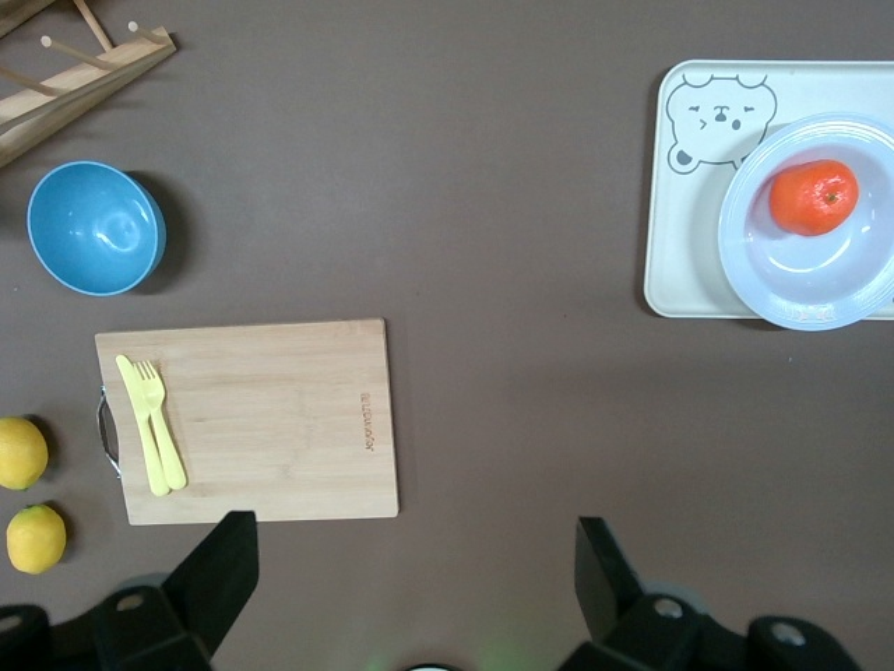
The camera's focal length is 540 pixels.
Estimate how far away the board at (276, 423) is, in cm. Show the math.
True size ≈ 32.5 cm
Opposite edges: (118, 432), (391, 417)
Apparent size = √((391 - 118)² + (432 - 417)²) = 273 px
Distance = focal length × true size / apparent size = 540 × 32.5 / 273 = 64.3 cm
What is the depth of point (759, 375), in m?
0.618
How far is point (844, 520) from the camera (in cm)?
65.1
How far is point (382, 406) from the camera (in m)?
0.620
